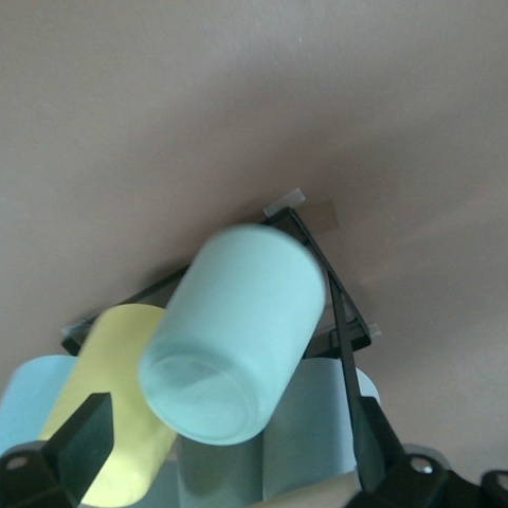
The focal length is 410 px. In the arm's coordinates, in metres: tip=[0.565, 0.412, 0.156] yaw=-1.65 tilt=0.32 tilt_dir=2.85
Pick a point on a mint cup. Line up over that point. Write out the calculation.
Mint cup: at (235, 333)
Where the gripper would land: (238, 397)
Offset right in the picture: about -0.001 m
Offset up in the picture: about 0.024 m
Picture right, in the arm's axes = (cos(yaw), sin(yaw)) = (cos(-1.65), sin(-1.65)) = (-0.079, -0.997)
Picture up, in the arm's axes = (-sin(yaw), cos(yaw)) = (0.997, -0.079)
Move = offset right * picture right + offset up * picture up = -0.001 * (-0.079, -0.997) + 0.024 * (0.997, -0.079) = (0.024, -0.001) m
New position = tip + move = (0.565, 0.412) + (0.024, -0.001) = (0.589, 0.411) m
Distance to move = sqrt(0.024^2 + (-0.001)^2) = 0.024 m
Lined up before the move (within 0.02 m)? 0.024 >= 0.02, so no
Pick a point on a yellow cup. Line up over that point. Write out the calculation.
Yellow cup: at (119, 355)
Where the gripper would land: (238, 397)
Offset right in the picture: about -0.064 m
Offset up in the picture: about -0.009 m (measured in the arm's xy plane; from this camera angle, the point appears above the landing spot)
Picture right, in the arm's axes = (cos(yaw), sin(yaw)) = (cos(-1.65), sin(-1.65)) = (-0.079, -0.997)
Picture up, in the arm's axes = (-sin(yaw), cos(yaw)) = (0.997, -0.079)
Move = offset right * picture right + offset up * picture up = -0.064 * (-0.079, -0.997) + (-0.009) * (0.997, -0.079) = (-0.004, 0.065) m
New position = tip + move = (0.565, 0.412) + (-0.004, 0.065) = (0.561, 0.477) m
Distance to move = sqrt((-0.004)^2 + 0.065^2) = 0.065 m
Lined up before the move (within 0.02 m)? 0.065 >= 0.02, so no
